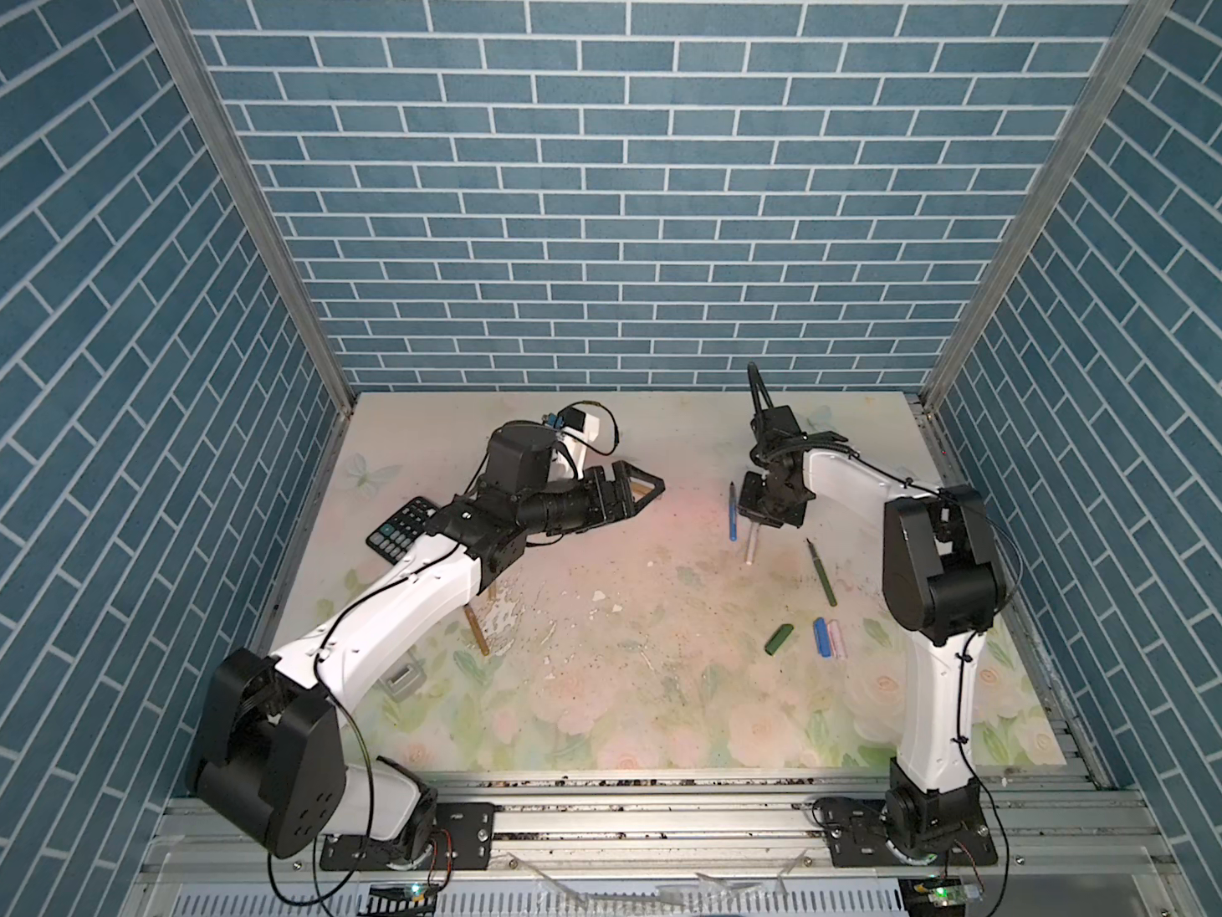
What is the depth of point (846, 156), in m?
0.906
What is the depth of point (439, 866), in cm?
72.6
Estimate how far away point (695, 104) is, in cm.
84.9
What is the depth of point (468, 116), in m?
0.860
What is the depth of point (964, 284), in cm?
106.9
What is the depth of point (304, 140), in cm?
88.5
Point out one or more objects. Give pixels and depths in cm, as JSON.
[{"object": "green pen cap", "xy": [785, 631], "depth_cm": 92.3}]
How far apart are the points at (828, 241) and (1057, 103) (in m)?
0.335
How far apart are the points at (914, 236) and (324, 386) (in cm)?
109.9
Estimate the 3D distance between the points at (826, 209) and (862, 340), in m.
0.296
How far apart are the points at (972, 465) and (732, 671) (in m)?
0.636
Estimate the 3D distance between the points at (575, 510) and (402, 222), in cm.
59.9
